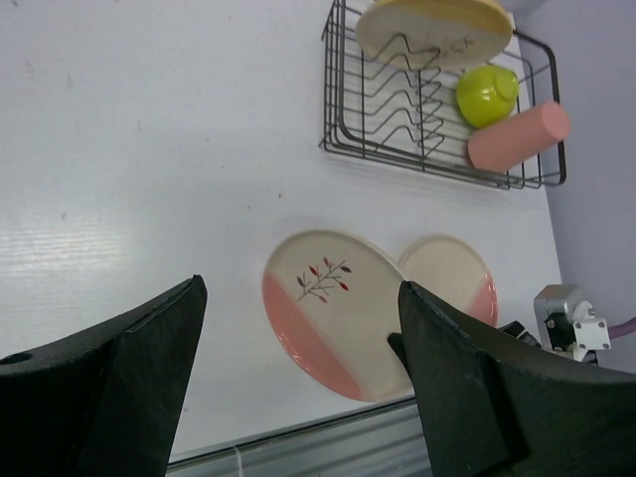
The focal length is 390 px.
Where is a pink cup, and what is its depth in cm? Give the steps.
Pixel: (500, 146)
Endpoints: (509, 117), (528, 158)
Size in pixels = sqrt((528 - 509)^2 + (158 - 117)^2) = 45 px
Physical size ≈ 6.9 cm
Depth = focal length * physical size / size in pixels = 390 * 6.9 / 45 = 59.8 cm
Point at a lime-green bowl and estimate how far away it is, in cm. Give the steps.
Pixel: (487, 91)
Endpoints: (458, 105), (518, 83)
Size in pixels = sqrt((518 - 458)^2 + (105 - 83)^2) = 64 px
Physical size ≈ 10.1 cm
Depth = focal length * physical size / size in pixels = 390 * 10.1 / 64 = 61.5 cm
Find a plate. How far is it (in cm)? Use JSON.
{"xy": [330, 283], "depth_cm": 42.6}
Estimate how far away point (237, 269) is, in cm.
48.8
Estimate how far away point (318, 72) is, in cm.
58.2
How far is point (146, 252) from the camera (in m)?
0.45
